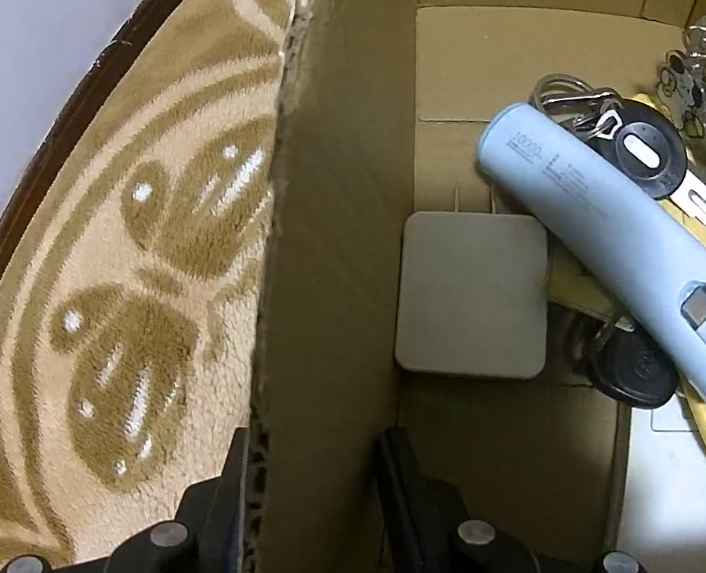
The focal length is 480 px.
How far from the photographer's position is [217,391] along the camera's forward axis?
18.5 cm

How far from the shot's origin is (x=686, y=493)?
110mm

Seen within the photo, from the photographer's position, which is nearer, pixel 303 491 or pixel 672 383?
pixel 303 491

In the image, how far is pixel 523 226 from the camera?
0.465 feet

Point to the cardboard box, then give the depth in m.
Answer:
(316, 245), 0.081 m

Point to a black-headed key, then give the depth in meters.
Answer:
[649, 156], 0.131 meters

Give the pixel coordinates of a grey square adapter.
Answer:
(472, 296)

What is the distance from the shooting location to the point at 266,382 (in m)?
0.063

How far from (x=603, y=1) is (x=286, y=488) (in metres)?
0.231

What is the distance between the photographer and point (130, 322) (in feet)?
0.688

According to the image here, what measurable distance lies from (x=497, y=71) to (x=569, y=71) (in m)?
0.031

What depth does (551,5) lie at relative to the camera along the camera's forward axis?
7.20 inches

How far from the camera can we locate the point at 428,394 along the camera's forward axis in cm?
15.2

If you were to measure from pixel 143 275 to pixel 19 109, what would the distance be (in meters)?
0.878

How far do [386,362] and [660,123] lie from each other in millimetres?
121

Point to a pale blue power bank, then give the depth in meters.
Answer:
(623, 245), 0.112 meters

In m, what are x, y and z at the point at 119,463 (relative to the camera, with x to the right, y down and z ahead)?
(-0.104, 0.078, 0.187)

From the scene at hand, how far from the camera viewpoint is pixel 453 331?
13.9cm

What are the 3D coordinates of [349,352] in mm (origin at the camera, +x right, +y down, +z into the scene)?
(-1, 14, 99)

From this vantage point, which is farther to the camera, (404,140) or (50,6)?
(50,6)

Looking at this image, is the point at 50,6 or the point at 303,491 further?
the point at 50,6
